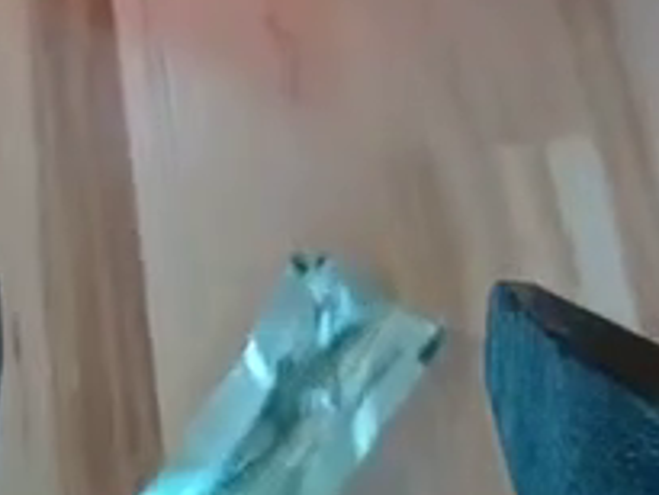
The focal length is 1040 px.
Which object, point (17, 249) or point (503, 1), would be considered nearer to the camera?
point (17, 249)

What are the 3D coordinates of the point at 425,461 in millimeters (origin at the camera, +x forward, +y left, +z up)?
(191, -16, -37)

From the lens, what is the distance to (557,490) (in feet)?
0.322

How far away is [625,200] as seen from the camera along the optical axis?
20.7 centimetres

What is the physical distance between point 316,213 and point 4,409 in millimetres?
67

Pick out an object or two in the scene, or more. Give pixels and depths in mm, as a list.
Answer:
- crumpled green-and-white paper sachet (278,432): 184 mm

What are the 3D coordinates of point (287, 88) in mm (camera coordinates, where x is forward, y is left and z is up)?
(201, 9, 31)

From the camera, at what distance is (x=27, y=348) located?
0.184 metres

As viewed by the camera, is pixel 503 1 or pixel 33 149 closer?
pixel 33 149

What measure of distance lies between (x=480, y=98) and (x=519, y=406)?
111 mm

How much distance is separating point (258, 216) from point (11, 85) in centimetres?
5.4

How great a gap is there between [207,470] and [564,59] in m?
0.105

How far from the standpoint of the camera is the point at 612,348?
0.094 metres

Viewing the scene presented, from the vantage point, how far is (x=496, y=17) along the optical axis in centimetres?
21.1

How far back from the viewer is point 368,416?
0.612ft

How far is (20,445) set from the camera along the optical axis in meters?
0.180

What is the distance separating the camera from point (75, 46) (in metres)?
0.196

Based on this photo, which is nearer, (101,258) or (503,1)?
(101,258)
